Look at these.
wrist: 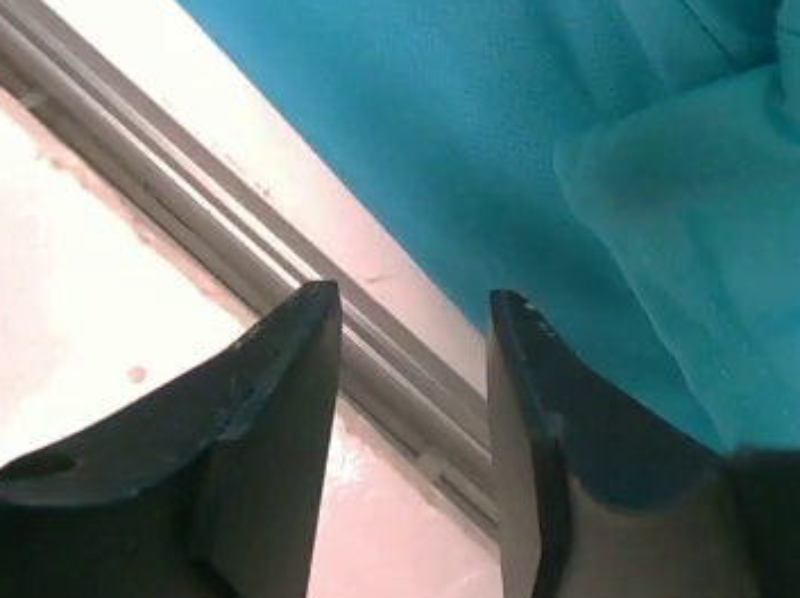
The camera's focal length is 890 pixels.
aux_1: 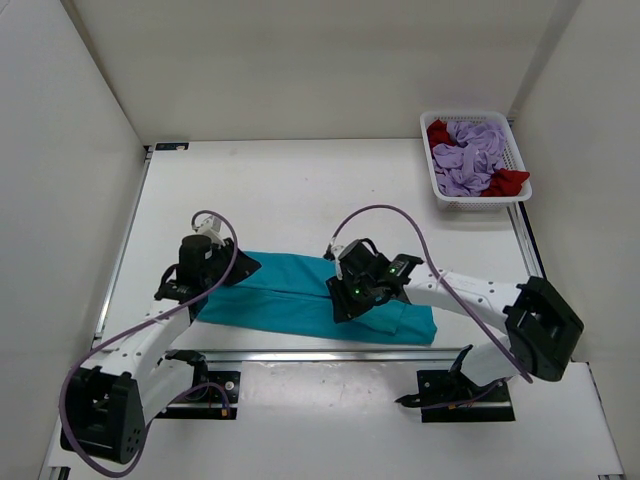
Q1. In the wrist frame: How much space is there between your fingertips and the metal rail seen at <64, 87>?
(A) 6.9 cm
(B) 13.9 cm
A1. B

